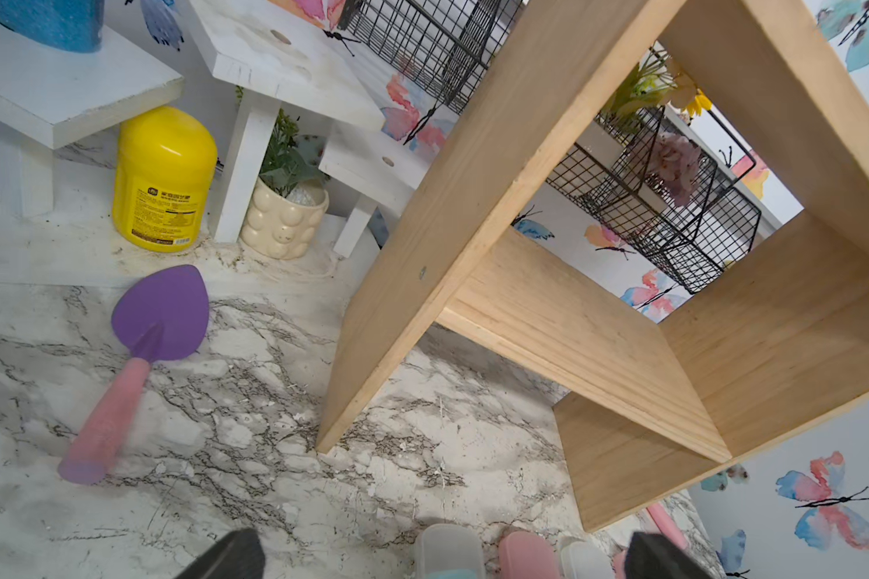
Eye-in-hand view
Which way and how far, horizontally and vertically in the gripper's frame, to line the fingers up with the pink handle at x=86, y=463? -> It's 23.6 cm left and 10.3 cm down in the gripper's frame.
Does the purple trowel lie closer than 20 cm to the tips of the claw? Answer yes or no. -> no
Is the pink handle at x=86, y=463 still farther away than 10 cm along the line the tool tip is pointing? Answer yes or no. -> yes
